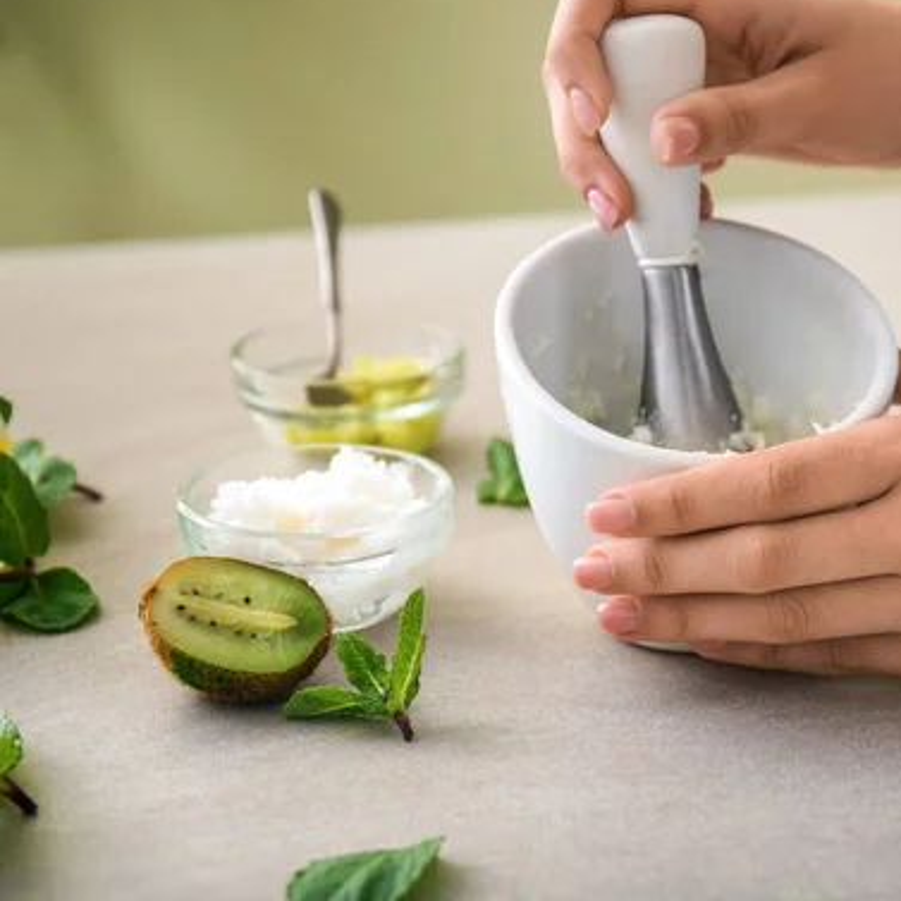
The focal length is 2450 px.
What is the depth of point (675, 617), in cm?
71.6
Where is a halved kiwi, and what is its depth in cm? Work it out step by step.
Position in the image: (235, 627)
Opposite edges: (139, 605), (326, 648)
Span in pixels = √((326 − 139)² + (648 − 605)²) = 192 px
Actual span ≈ 5.5 cm
Distance = focal length × actual span / span in pixels = 2450 × 5.5 / 192 = 70.2 cm
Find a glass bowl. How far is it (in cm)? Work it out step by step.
Position in the image: (338, 553)
Opposite edges: (175, 505), (440, 550)
Span in pixels = √((440 − 175)² + (550 − 505)²) = 269 px
Actual span ≈ 8.2 cm
Distance = focal length × actual span / span in pixels = 2450 × 8.2 / 269 = 74.7 cm
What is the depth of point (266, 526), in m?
0.75
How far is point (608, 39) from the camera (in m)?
0.74
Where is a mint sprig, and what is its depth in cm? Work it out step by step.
Position in the image: (371, 677)
Opposite edges: (287, 718), (426, 636)
Span in pixels = √((426 − 287)² + (718 − 636)²) = 161 px
Actual span ≈ 4.6 cm
Distance = focal length × actual span / span in pixels = 2450 × 4.6 / 161 = 70.0 cm
